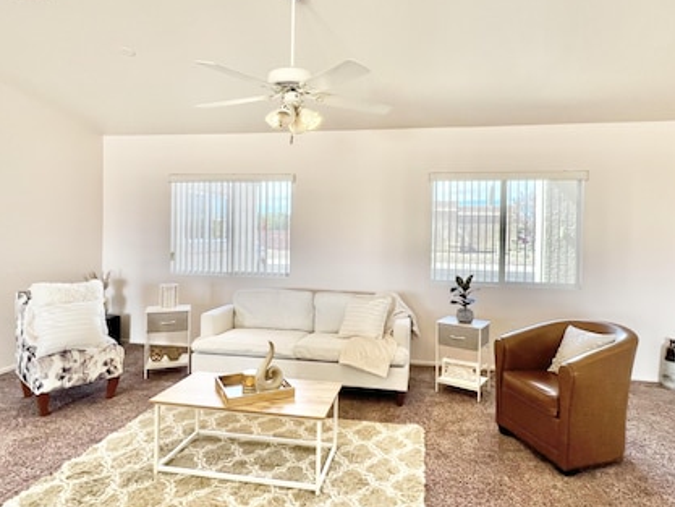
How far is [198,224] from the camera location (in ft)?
16.6

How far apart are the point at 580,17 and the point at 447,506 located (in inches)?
121

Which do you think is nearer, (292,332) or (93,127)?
(292,332)

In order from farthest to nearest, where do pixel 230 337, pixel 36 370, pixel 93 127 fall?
pixel 93 127, pixel 230 337, pixel 36 370

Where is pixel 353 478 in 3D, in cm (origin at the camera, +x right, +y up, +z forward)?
(10, -132, 248)

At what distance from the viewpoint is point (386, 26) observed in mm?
2778

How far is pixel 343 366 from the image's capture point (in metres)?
3.61

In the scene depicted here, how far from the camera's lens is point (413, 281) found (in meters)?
4.54

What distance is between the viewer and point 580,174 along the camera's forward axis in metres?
4.02

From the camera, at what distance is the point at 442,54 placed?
10.0 feet

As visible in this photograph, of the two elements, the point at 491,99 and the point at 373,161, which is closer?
the point at 491,99

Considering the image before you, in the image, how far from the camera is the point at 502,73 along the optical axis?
325cm

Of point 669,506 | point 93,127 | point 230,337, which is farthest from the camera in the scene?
point 93,127

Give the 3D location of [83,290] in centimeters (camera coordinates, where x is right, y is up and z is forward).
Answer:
(-227, -32, 382)

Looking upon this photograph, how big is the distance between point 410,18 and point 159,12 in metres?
1.74

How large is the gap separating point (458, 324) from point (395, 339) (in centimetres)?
59

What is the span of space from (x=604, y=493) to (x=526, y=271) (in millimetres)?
2304

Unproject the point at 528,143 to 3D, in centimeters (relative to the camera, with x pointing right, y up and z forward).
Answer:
(202, 117, 419)

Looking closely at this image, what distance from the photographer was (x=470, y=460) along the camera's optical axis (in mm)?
2667

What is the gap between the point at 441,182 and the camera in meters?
4.40

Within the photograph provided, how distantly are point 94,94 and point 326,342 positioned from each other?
133 inches

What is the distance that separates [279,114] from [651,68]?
9.62 feet
